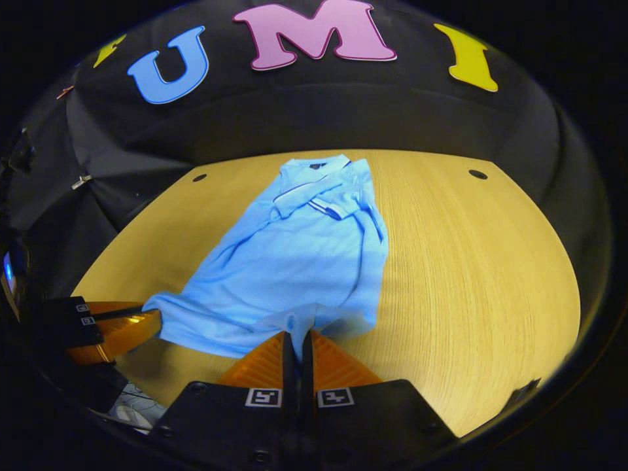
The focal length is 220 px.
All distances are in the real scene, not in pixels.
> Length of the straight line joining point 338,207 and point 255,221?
6 in
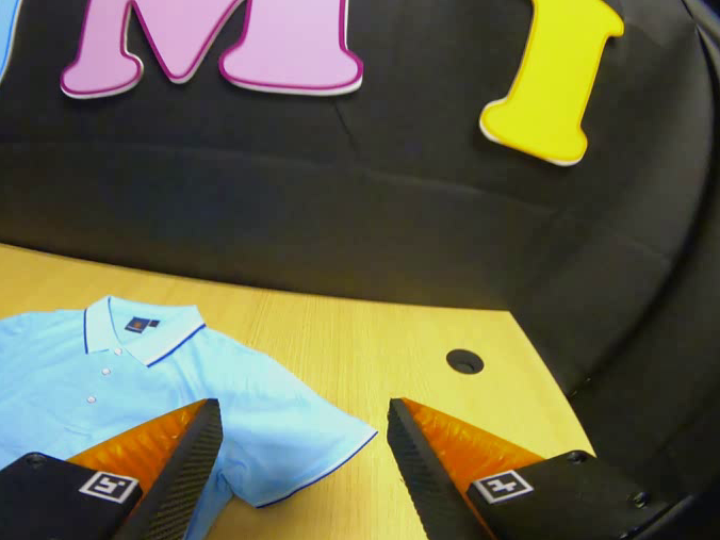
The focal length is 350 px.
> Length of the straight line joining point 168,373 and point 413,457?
12 in
